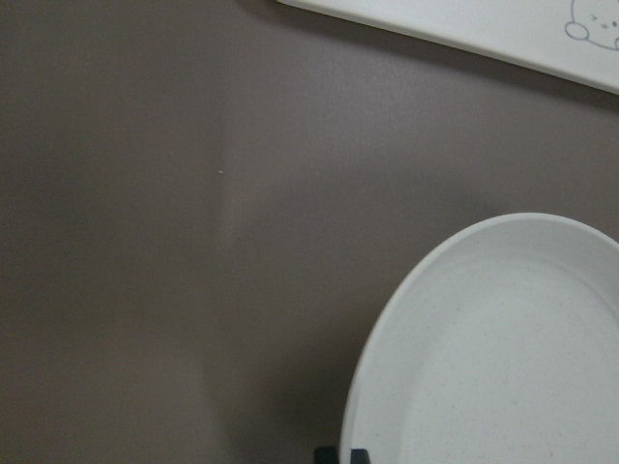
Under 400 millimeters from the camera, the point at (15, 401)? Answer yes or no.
yes

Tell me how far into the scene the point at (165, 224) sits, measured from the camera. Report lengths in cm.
approximately 21.8 centimeters

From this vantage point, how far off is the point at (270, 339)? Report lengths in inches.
approximately 8.8 inches

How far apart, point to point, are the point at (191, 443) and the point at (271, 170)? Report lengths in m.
approximately 0.137 meters

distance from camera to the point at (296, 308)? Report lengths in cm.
approximately 22.9 centimeters

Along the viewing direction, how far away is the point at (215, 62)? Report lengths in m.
approximately 0.233 meters

